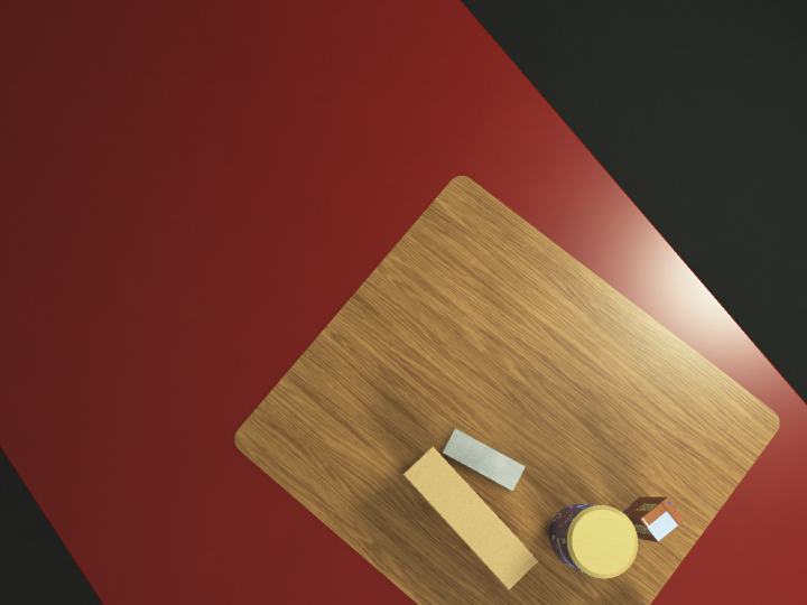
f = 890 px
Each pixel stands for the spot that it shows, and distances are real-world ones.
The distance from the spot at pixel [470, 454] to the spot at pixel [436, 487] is 7.7 cm.
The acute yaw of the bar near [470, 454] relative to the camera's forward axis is 58°.
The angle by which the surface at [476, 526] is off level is 0°.
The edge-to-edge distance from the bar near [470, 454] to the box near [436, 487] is 0.6 cm.
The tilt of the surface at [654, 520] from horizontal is 0°.
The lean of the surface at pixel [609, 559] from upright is 90°.
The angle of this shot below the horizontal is 78°.
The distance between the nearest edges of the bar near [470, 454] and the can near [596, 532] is 5.1 cm.
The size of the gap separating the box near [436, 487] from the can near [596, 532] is 2.3 cm.
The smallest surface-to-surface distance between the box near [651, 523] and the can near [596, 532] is 1.0 cm.
